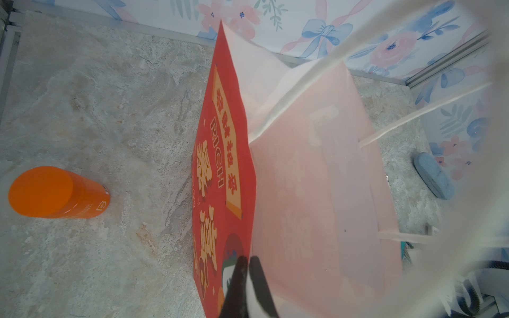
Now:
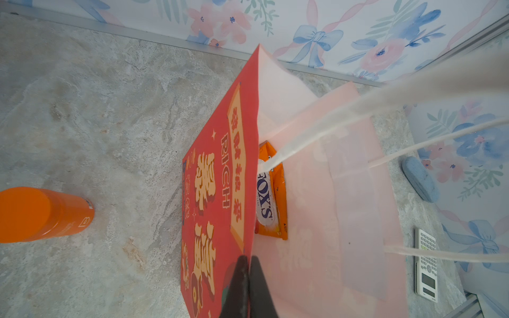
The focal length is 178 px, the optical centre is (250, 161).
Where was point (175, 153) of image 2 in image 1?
[186, 144]
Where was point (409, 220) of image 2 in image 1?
[422, 217]
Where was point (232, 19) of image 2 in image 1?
[242, 14]
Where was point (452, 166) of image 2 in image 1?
[468, 163]
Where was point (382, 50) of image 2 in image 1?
[393, 44]
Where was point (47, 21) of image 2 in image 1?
[68, 18]
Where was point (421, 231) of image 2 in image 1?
[434, 229]
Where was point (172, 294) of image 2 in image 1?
[183, 279]
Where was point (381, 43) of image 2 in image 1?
[392, 36]
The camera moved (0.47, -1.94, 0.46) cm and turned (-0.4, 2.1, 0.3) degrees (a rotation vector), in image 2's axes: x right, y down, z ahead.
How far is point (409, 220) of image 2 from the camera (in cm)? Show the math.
Same point in image 1: (422, 217)
Lens distortion: small
Corrected for the turn = (422, 217) rotated by (0.4, -2.1, -0.3) degrees = (410, 213)
Parallax in y = 213 - 220 = -7 px, too small to triangulate
Depth: about 55.5 cm
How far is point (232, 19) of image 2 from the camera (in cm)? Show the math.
Same point in image 1: (242, 14)
Lens distortion: small, but non-square pixels can throw off triangulation
Depth: about 40.7 cm
